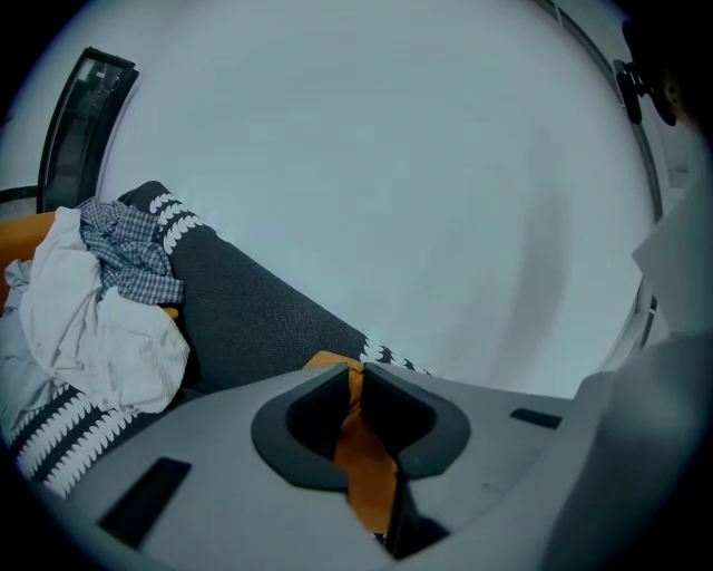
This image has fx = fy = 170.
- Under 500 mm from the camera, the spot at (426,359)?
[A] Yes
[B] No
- [A]
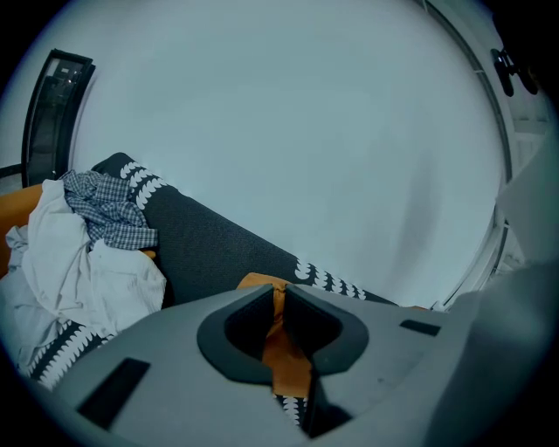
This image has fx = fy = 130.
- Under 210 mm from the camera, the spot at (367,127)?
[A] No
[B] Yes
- [A]
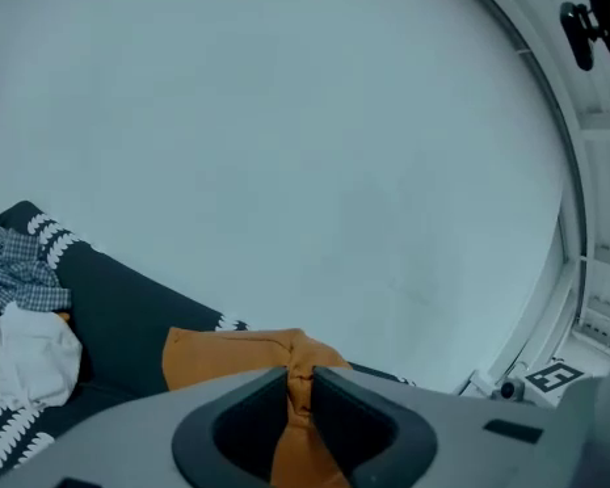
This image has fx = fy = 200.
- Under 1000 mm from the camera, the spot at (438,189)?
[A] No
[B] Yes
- [B]
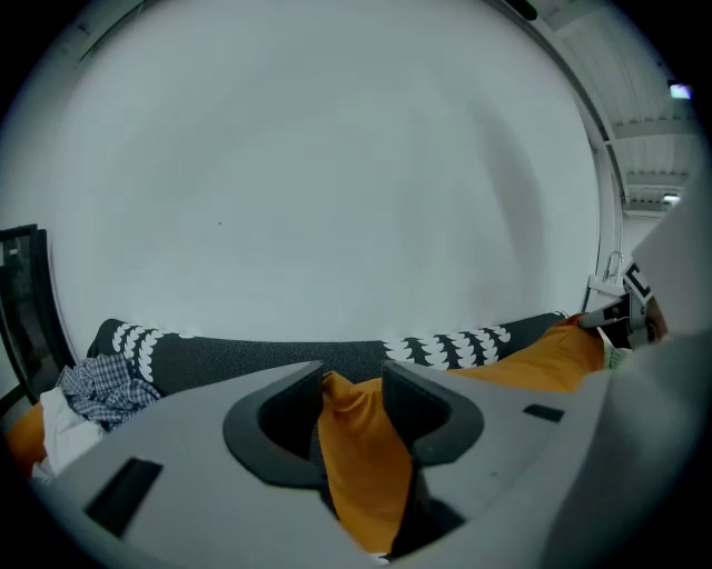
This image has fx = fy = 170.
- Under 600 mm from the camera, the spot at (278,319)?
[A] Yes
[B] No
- [A]
